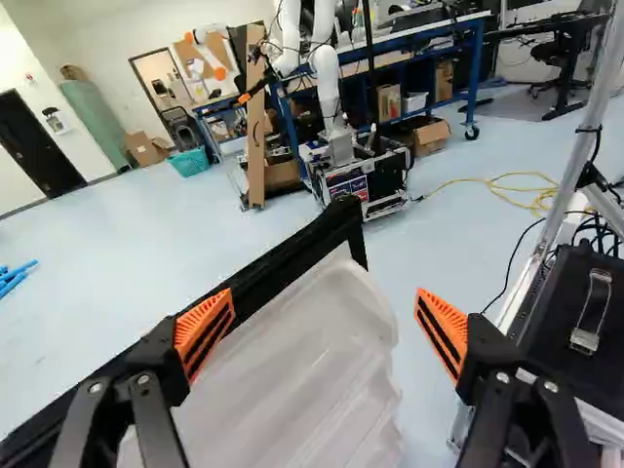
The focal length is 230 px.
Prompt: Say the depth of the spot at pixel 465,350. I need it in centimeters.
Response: about 11.6 centimeters

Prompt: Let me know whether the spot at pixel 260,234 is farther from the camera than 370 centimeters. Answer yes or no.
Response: no

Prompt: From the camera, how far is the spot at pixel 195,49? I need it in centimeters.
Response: about 380.4 centimeters

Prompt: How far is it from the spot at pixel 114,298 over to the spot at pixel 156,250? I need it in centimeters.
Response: about 52.4 centimeters

